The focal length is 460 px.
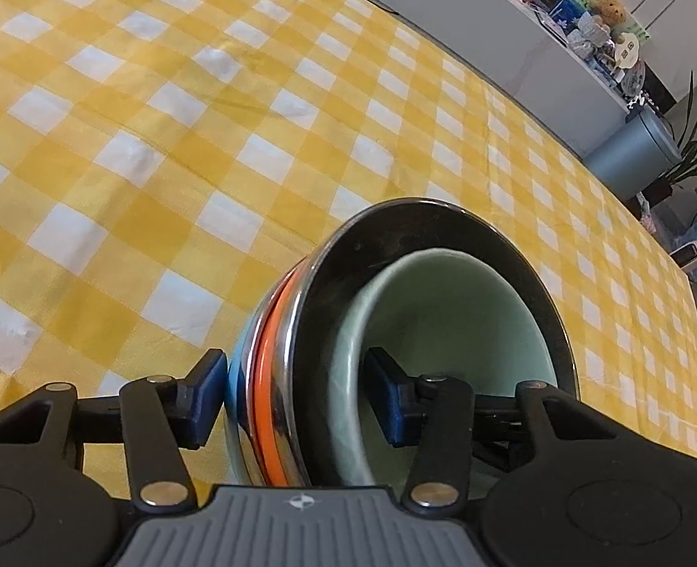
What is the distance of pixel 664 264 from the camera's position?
0.59m

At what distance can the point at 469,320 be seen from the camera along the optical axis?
0.541ft

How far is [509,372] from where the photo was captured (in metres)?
0.16

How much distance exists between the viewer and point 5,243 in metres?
0.16

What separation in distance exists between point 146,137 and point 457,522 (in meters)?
0.23

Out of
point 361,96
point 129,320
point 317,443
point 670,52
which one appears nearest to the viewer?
point 317,443

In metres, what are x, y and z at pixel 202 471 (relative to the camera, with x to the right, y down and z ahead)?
(-0.057, 0.077, 0.169)

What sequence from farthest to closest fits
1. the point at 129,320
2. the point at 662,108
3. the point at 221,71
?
the point at 662,108 > the point at 221,71 > the point at 129,320

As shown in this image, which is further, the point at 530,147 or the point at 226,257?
the point at 530,147

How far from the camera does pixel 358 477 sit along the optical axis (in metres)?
0.10

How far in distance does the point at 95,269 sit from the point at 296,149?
0.15m

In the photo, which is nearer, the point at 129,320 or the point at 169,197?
the point at 129,320

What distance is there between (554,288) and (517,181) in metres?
0.11

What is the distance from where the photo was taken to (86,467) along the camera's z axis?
145 mm

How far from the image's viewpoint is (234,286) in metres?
0.21

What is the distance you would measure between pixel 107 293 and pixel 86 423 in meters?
0.11

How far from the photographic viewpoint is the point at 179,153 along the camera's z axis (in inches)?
9.03

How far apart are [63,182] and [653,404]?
53.3 centimetres

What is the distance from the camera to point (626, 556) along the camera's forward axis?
4.5cm

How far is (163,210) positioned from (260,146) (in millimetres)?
80

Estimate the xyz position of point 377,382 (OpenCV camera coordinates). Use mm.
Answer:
(8, 26, 121)

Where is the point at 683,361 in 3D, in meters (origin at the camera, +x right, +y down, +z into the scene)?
(0.453, 0.111, 0.492)
